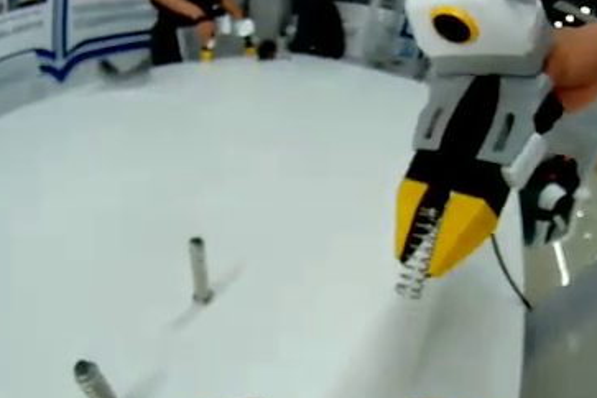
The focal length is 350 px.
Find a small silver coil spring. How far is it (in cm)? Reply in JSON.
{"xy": [426, 224], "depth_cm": 19.4}
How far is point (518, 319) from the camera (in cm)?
30.1
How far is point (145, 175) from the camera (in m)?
0.41
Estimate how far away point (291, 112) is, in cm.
70.9
